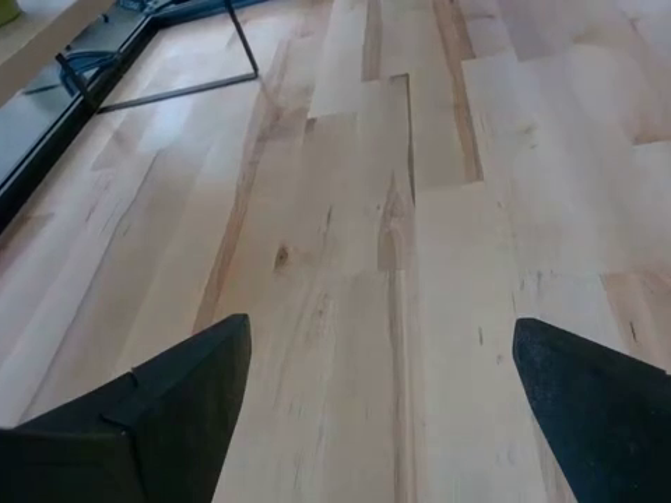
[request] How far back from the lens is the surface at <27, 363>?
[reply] Looks like 27.2 cm.
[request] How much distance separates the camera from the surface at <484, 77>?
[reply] 34.7 cm from the camera.
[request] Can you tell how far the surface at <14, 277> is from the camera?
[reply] The camera is 33.9 cm from the surface at <14, 277>.
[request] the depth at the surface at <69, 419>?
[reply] Around 6.0 cm.
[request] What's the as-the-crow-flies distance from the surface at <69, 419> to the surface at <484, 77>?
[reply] Around 36.0 cm, point to point.
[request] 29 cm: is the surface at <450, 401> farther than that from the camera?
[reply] No.
